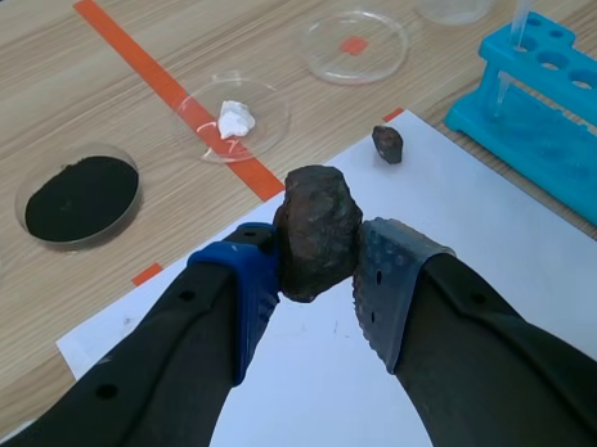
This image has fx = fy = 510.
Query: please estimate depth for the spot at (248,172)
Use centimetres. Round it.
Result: 36
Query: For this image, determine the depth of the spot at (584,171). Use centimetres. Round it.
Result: 34
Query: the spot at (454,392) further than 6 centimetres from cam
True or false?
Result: true
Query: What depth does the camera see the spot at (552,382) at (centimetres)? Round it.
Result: 8
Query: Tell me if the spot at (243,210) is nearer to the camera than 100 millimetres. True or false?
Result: false
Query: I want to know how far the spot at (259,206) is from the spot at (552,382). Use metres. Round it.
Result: 0.28
